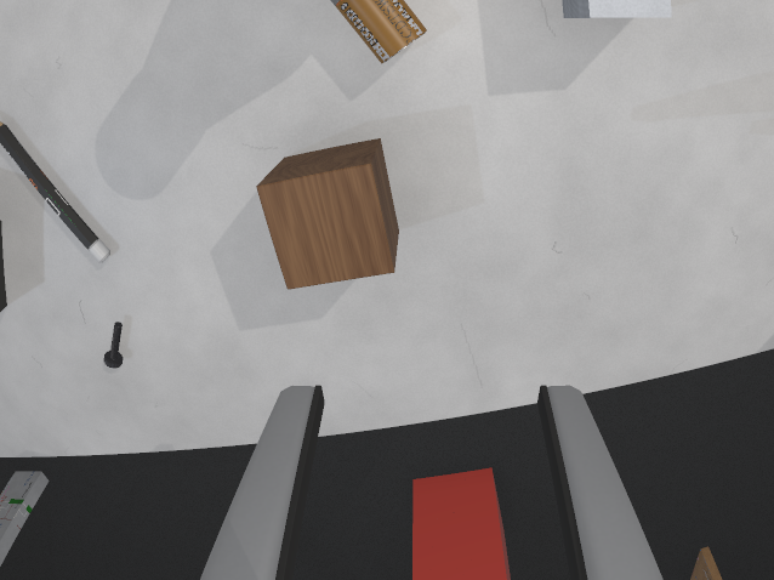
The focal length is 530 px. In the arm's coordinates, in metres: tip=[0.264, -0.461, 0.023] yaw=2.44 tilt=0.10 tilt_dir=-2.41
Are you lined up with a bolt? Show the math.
Bolt: pixel (114, 352)
Spot straight below the gripper: (427, 203)
Offset right in the picture ≈ -0.147 m
Offset up in the picture ≈ -0.064 m
Picture right, in the arm's axes = (cos(yaw), sin(yaw)) = (cos(2.44), sin(2.44)) = (-0.764, 0.645)
Picture up, in the arm's axes = (-sin(yaw), cos(yaw)) = (-0.645, -0.764)
Move = offset right * picture right + offset up * picture up = -0.147 * (-0.764, 0.645) + (-0.064) * (-0.645, -0.764) = (0.154, -0.046) m
New position = tip + move = (0.264, -0.461) + (0.154, -0.046) = (0.418, -0.507) m
Length of the move = sqrt(0.154^2 + (-0.046)^2) = 0.161 m
Lined up (within 0.02 m)? 0.161 >= 0.02, so no
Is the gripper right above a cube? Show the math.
Cube: pixel (331, 215)
Spot straight below the gripper: (427, 203)
Offset right in the picture ≈ -0.029 m
Offset up in the picture ≈ 0.010 m (measured parallel to the ground, though from here the point appears below the landing spot)
Picture right, in the arm's axes = (cos(yaw), sin(yaw)) = (cos(2.44), sin(2.44)) = (-0.764, 0.645)
Picture up, in the arm's axes = (-sin(yaw), cos(yaw)) = (-0.645, -0.764)
Move = offset right * picture right + offset up * picture up = -0.029 * (-0.764, 0.645) + 0.010 * (-0.645, -0.764) = (0.016, -0.026) m
New position = tip + move = (0.264, -0.461) + (0.016, -0.026) = (0.280, -0.487) m
Length of the move = sqrt(0.016^2 + (-0.026)^2) = 0.031 m
Lined up (within 0.02 m)? 0.031 >= 0.02, so no
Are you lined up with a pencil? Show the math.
Pencil: pixel (49, 191)
Spot straight below the gripper: (427, 203)
Offset right in the picture ≈ -0.158 m
Offset up in the picture ≈ 0.015 m
Picture right, in the arm's axes = (cos(yaw), sin(yaw)) = (cos(2.44), sin(2.44)) = (-0.764, 0.645)
Picture up, in the arm's axes = (-sin(yaw), cos(yaw)) = (-0.645, -0.764)
Move = offset right * picture right + offset up * picture up = -0.158 * (-0.764, 0.645) + 0.015 * (-0.645, -0.764) = (0.111, -0.113) m
New position = tip + move = (0.264, -0.461) + (0.111, -0.113) = (0.375, -0.574) m
Length of the move = sqrt(0.111^2 + (-0.113)^2) = 0.158 m
Lined up (within 0.02 m)? 0.158 >= 0.02, so no
